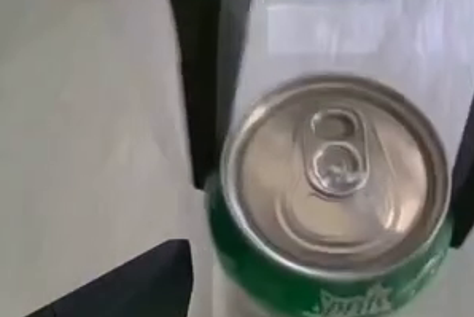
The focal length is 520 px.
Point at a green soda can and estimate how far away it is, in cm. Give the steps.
Location: (328, 188)
Edges: (243, 120), (406, 302)
Span in the image = sqrt((406 - 243)^2 + (302 - 120)^2) = 244 px
Physical span: about 5.9 cm
Distance = focal length * physical span / span in the image = 520 * 5.9 / 244 = 12.6 cm
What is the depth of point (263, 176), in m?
0.12
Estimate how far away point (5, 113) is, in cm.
26.6
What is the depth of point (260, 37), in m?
0.30
